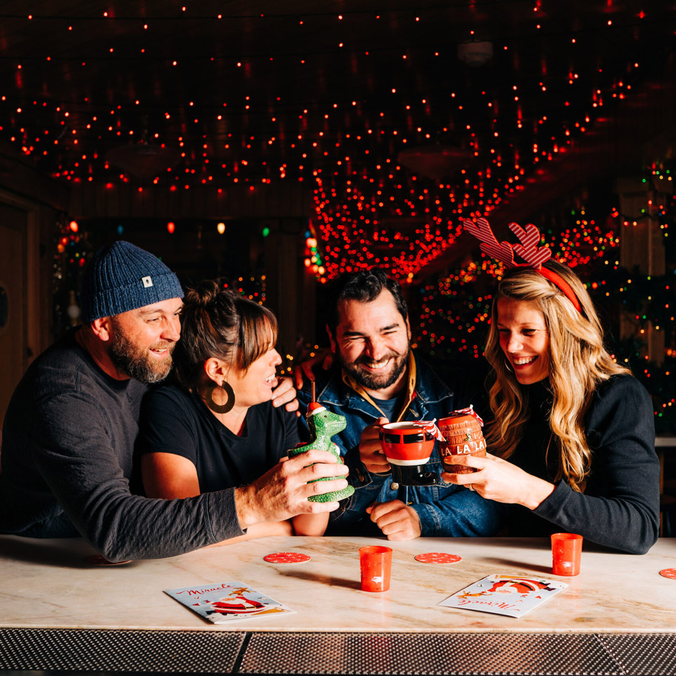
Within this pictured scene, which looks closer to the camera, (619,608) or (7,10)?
(619,608)

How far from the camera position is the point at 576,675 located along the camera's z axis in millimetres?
1194

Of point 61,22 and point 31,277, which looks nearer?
point 61,22

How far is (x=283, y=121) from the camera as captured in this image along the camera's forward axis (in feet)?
19.5

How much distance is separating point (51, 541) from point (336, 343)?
1.11m

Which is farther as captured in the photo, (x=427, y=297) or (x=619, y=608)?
(x=427, y=297)

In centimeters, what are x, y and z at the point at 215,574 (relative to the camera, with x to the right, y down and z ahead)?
(-29, 56, 168)

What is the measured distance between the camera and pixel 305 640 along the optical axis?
1.32 m

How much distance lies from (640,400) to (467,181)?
18.6 ft

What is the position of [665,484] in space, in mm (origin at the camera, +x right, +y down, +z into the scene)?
(2311, 1031, 4949)

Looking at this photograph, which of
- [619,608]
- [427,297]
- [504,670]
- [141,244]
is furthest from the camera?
[141,244]

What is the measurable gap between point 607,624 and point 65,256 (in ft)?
24.1

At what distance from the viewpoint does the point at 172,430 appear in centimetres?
211

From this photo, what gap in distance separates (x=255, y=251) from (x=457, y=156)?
363cm

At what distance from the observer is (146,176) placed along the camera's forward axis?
5.40 m

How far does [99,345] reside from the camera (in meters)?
1.95

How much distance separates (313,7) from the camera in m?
4.21

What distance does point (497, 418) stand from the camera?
2238mm

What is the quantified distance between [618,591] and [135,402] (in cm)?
142

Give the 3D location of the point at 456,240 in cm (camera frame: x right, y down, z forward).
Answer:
(158, -131, 937)

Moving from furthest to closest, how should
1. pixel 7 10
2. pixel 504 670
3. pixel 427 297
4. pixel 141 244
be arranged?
pixel 141 244 → pixel 427 297 → pixel 7 10 → pixel 504 670

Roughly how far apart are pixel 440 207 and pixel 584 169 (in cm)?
192

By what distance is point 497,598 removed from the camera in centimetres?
149
